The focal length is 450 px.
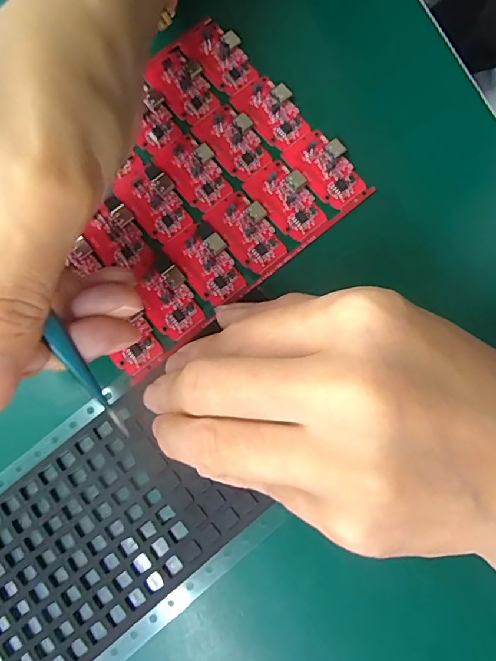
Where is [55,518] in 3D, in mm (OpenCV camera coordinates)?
(-74, 73, 174)

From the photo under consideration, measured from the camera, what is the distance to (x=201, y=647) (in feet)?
0.54

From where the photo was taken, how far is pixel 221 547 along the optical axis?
0.558ft

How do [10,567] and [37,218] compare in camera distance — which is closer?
[37,218]

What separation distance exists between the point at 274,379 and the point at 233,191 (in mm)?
108

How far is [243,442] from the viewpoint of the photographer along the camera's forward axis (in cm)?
12.3

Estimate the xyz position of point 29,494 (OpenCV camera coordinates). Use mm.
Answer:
(-85, 64, 175)

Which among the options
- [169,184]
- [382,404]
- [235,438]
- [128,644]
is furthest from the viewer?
[169,184]

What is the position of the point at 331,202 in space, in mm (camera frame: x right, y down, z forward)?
(36, -55, 194)

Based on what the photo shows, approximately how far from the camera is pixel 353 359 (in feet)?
0.36

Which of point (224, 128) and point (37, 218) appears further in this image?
point (224, 128)

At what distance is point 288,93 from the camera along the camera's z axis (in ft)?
0.66

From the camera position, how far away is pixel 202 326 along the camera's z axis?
0.612 ft

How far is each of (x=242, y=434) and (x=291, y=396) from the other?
0.067 feet

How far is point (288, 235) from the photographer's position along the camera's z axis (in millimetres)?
192

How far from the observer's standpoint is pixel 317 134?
0.20m

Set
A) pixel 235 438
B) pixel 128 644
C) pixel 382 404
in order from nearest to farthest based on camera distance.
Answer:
pixel 382 404 < pixel 235 438 < pixel 128 644

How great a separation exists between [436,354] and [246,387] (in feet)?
0.16

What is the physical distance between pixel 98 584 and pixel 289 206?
0.17m

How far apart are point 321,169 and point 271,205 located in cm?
2.7

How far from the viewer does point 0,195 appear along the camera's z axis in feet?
0.36

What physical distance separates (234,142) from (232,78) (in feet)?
0.11

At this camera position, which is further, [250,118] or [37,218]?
[250,118]
